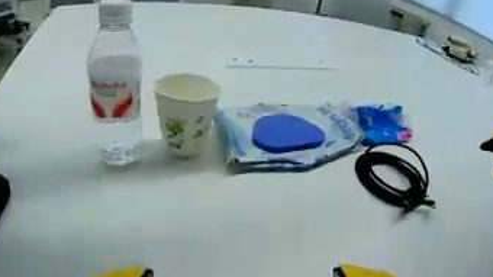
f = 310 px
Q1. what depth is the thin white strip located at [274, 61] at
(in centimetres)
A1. 67.1 cm

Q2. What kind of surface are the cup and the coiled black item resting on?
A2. A white tabletop

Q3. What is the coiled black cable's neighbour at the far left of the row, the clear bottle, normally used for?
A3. Holding drinking water

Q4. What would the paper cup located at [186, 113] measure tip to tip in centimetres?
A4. 10.0 cm

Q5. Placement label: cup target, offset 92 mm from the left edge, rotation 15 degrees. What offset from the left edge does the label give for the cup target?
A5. The label gives an offset of 92 mm.

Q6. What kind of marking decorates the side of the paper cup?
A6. A green leafy print

